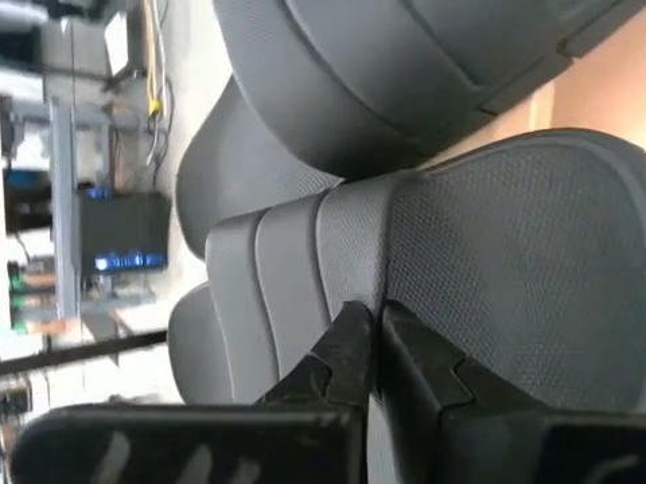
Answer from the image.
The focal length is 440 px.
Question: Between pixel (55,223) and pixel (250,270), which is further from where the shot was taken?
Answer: That's pixel (55,223).

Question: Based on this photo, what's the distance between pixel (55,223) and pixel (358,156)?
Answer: Straight line: 110.1 in.

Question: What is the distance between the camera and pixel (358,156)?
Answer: The camera is 5.3 in from pixel (358,156).

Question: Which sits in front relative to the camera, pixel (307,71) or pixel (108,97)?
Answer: Looks like pixel (307,71).

